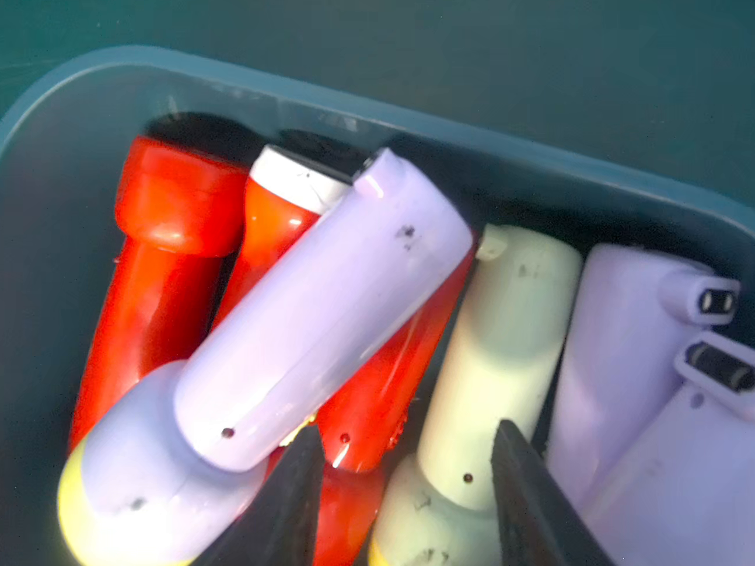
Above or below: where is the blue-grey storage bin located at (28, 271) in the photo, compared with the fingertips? above
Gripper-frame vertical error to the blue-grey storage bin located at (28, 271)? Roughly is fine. up 2 cm
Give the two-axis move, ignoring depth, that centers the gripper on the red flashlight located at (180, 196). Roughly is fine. left 8 cm, up 4 cm
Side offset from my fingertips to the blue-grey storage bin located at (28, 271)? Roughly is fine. left 12 cm
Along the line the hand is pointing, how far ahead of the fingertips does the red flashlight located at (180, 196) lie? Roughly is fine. 6 cm
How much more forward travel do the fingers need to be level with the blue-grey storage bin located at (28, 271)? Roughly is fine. 5 cm
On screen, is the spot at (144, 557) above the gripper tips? no
